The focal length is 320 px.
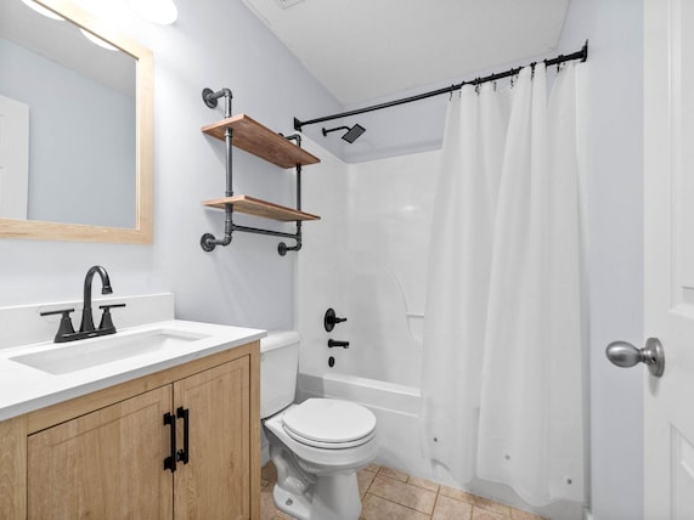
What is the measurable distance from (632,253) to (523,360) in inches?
27.6

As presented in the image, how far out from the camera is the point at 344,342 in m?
2.46

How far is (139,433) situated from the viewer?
697 mm

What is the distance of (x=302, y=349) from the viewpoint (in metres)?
2.01

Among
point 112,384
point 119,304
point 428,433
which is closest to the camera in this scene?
point 112,384

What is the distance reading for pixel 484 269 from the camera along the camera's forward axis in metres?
1.61

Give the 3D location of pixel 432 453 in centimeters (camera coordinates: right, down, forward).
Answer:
(42, 97, 161)

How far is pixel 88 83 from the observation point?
103 centimetres

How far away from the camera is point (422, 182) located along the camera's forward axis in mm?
2399

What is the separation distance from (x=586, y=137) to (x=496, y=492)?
5.51 feet

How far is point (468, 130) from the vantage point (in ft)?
5.40

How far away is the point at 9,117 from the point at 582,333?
7.01ft

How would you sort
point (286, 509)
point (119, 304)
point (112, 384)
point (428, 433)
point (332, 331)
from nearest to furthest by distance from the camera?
point (112, 384)
point (119, 304)
point (286, 509)
point (428, 433)
point (332, 331)

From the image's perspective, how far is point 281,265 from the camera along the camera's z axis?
190cm

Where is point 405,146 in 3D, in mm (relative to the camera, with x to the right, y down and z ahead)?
(449, -886, 2499)

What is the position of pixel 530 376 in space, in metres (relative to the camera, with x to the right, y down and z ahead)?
(0.80, 0.51, 1.42)

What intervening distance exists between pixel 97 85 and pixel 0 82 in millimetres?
266

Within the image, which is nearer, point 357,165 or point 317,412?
point 317,412

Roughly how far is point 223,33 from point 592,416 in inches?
93.7

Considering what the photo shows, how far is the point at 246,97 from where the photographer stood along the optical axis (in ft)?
5.43

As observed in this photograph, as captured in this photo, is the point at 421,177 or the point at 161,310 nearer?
the point at 161,310

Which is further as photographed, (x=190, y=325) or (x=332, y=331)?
(x=332, y=331)

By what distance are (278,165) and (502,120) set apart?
1.22 m
